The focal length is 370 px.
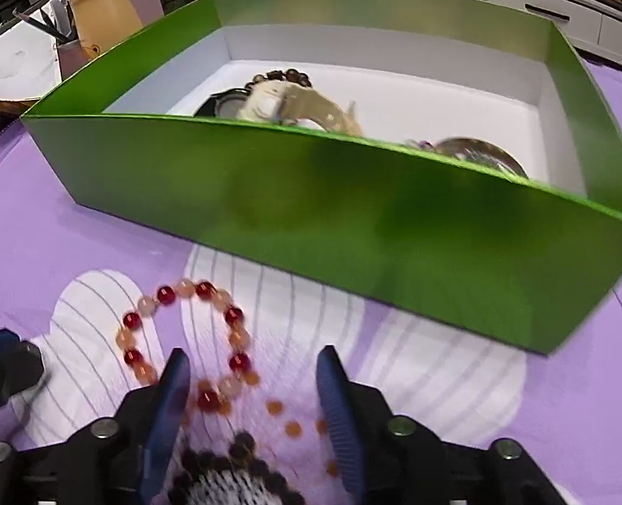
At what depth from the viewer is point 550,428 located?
106mm

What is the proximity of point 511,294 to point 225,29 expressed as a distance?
30.8cm

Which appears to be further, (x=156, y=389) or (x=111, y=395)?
(x=111, y=395)

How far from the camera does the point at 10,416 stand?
11.7 cm

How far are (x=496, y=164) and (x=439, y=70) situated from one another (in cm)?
10.7

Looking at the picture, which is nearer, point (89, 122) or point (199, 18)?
point (89, 122)

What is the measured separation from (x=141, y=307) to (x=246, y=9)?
25.7 centimetres

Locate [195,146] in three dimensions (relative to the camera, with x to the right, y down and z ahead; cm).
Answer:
(-3.8, -3.6, 11.6)

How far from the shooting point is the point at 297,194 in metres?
0.116

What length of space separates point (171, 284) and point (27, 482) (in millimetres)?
114

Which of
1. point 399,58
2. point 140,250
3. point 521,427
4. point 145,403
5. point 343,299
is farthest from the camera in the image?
point 399,58

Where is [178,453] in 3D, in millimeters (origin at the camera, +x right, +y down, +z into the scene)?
(-45, 72, 112)

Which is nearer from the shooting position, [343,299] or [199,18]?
[343,299]

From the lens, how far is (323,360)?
0.380ft

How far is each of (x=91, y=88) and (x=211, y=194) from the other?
0.461ft

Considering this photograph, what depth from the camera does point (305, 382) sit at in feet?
0.421

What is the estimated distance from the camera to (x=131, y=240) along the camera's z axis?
0.590 feet

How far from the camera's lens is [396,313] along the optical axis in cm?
14.3

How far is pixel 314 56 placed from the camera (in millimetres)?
281

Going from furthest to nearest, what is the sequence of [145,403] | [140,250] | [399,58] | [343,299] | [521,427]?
[399,58] > [140,250] > [343,299] > [521,427] > [145,403]

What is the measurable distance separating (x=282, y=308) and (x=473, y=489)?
10.1 cm

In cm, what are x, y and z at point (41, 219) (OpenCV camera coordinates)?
(-17.9, -2.4, 20.1)

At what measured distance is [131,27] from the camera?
0.953 feet
